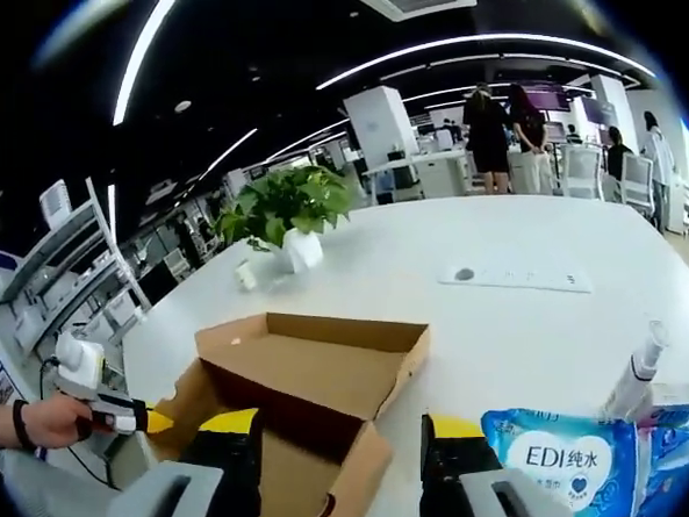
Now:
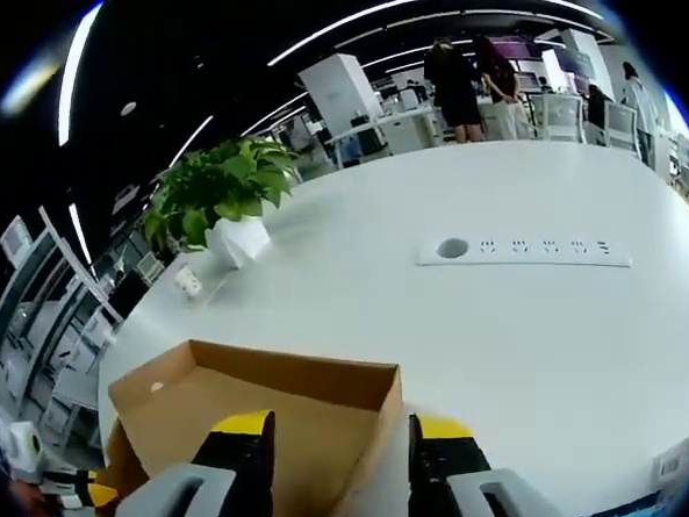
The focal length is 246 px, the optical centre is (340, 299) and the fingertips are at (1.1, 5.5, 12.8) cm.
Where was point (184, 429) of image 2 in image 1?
[263, 368]
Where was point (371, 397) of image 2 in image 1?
[404, 345]
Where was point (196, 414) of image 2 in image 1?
[271, 359]
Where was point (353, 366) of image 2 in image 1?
[394, 325]
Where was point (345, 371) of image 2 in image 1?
[387, 328]
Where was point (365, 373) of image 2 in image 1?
[402, 329]
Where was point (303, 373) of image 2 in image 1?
[354, 331]
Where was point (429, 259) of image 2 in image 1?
[447, 279]
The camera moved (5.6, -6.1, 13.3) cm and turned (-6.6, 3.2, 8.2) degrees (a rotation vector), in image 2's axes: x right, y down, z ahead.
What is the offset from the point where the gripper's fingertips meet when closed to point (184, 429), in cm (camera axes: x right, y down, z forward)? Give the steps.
Match in image 1: (263, 368)
Lens distortion: too large to triangulate
Depth ~ 18.1 cm
Right of the camera ~ -15.4 cm
Down from the camera ~ 12.8 cm
Offset = (right, down, depth) - fingertips = (-15.4, 12.8, 18.1) - (1.1, 5.5, 12.8) = (-16.5, 7.3, 5.3) cm
Between the fingers? no
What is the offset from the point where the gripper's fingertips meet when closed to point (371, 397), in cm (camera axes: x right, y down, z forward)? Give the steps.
Match in image 1: (404, 345)
Lens distortion: small
Corrected for the turn = (404, 345) rotated by (6.6, -3.2, -8.2) degrees = (393, 308)
Parallax in y = 308 - 397 = -89 px
Pixels from centre = 308 - 299 = 9 px
Depth = (focal length * move down - pixels from centre * move ahead) / parallax = (246 * (-6.1) - 9 * 13.3) / (-89) = (-1500.6 - 119.7) / (-89) = -1620.3 / (-89) = 18.2 cm
Right of the camera ~ 2.4 cm
Down from the camera ~ 7.8 cm
Offset = (right, down, depth) - fingertips = (2.4, 7.8, 18.2) - (1.1, 5.5, 12.8) = (1.3, 2.3, 5.4) cm
Between the fingers? no
